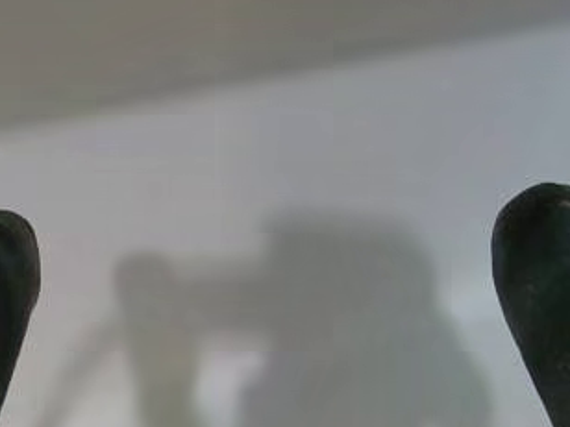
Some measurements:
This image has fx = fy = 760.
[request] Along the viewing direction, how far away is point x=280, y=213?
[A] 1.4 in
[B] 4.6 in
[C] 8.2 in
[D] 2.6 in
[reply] C
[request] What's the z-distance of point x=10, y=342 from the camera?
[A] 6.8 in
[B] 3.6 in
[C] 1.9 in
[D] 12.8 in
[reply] B
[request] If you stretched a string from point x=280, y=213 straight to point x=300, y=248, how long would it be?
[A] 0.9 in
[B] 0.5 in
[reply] B
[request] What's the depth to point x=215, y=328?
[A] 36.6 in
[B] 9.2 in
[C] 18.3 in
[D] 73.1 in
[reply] B
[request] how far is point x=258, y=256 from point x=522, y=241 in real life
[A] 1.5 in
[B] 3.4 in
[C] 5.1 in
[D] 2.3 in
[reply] C
